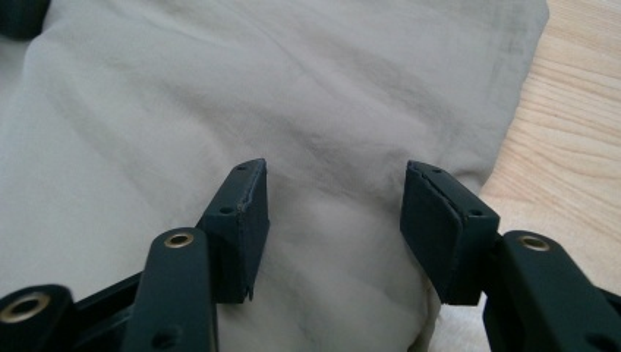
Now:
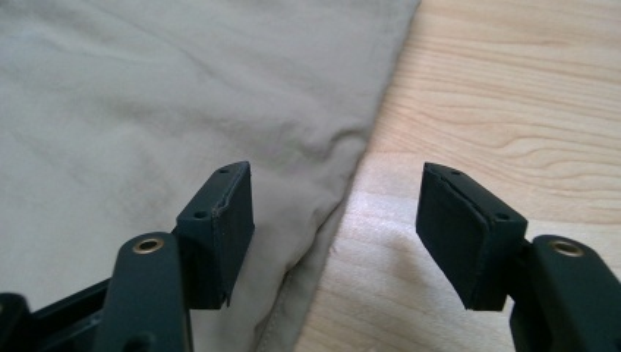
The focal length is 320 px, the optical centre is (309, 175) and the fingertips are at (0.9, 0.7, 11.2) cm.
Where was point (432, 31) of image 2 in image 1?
[548, 54]
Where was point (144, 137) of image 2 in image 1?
[211, 140]
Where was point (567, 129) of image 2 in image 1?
out of view
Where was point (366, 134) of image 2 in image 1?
[485, 176]
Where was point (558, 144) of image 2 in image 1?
out of view
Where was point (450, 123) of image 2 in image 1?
[574, 172]
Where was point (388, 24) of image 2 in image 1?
[513, 41]
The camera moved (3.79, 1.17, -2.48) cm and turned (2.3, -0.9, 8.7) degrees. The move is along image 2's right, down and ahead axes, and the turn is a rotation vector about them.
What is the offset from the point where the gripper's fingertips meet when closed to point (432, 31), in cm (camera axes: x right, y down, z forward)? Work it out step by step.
Same point in image 1: (548, 54)
Lens distortion: small
Corrected for the turn = (548, 54) rotated by (-2.3, 0.9, -8.7) degrees = (532, 32)
Disparity in x = 532 - 432 = 100 px
Pixels from centre = 532 - 309 = 223 px
Depth = (focal length * move right - pixels from centre * move ahead) / disparity = (320 * 3.79 - 223 * (-2.48)) / 100 = (1212.8 - (-553.04)) / 100 = 1765.84 / 100 = 17.7 cm
Right of the camera = (x - centre x) * depth / focal length = (432 - 309) * 17.7 / 320 = 6.8 cm
Down from the camera = (y - centre y) * depth / focal length = (31 - 175) * 17.7 / 320 = -8.0 cm
From the fingertips = (right, down, depth) - fingertips = (6.8, -8.0, 17.7) - (0.9, 0.7, 11.2) = (5.9, -8.7, 6.5) cm
Would closing now pinch that exact spot? no
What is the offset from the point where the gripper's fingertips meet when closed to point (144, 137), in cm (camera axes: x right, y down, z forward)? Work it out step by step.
Same point in image 1: (211, 140)
Lens distortion: small
Corrected for the turn = (211, 140) rotated by (-2.3, 0.9, -8.7) degrees = (214, 168)
Disparity in x = 214 - 144 = 70 px
Pixels from centre = 214 - 309 = -95 px
Depth = (focal length * move right - pixels from centre * move ahead) / disparity = (320 * 3.79 - (-95) * (-2.48)) / 70 = (1212.8 - 235.6) / 70 = 977.2 / 70 = 14.0 cm
Right of the camera = (x - centre x) * depth / focal length = (144 - 309) * 14.0 / 320 = -7.2 cm
Down from the camera = (y - centre y) * depth / focal length = (137 - 175) * 14.0 / 320 = -1.7 cm
From the fingertips = (right, down, depth) - fingertips = (-7.2, -1.7, 14.0) - (0.9, 0.7, 11.2) = (-8.1, -2.4, 2.8) cm
Would closing now pinch that exact spot? no
